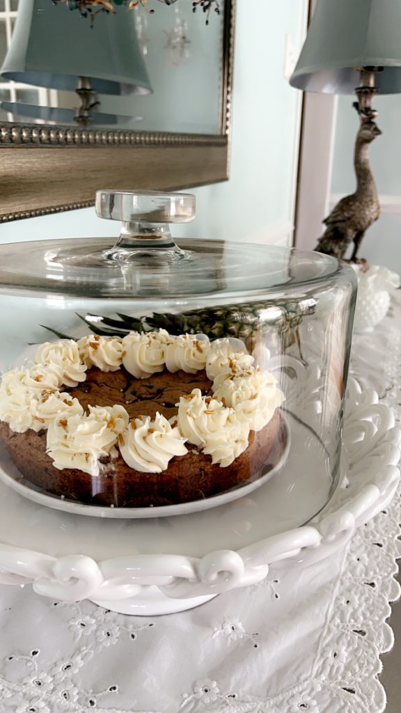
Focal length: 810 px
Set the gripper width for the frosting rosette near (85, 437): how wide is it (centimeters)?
4.2
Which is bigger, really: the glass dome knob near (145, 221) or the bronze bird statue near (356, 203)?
bronze bird statue
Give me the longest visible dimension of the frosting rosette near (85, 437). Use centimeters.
6.1
